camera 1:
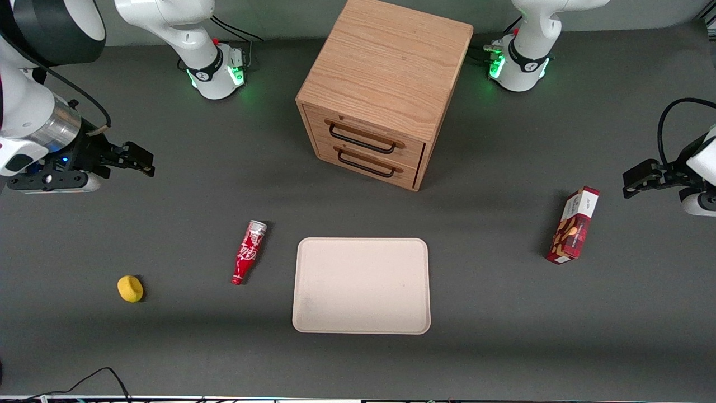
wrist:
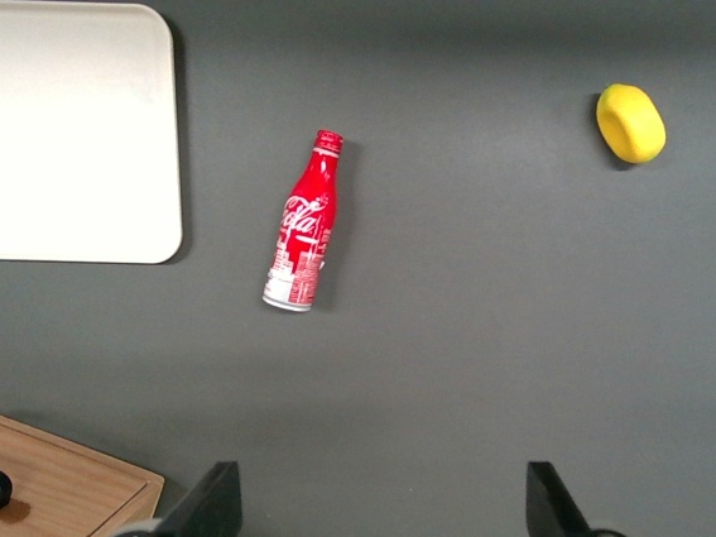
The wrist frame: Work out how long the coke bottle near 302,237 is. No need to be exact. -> 19 cm
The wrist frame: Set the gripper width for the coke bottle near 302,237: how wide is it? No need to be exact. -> 5 cm
